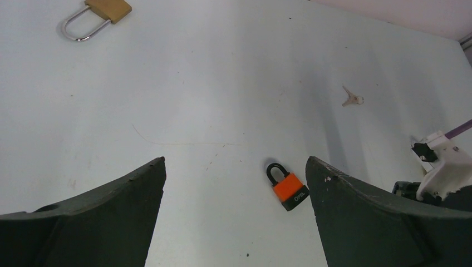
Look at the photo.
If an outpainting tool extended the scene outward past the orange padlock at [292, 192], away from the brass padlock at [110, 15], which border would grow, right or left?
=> right
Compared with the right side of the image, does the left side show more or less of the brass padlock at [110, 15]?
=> more
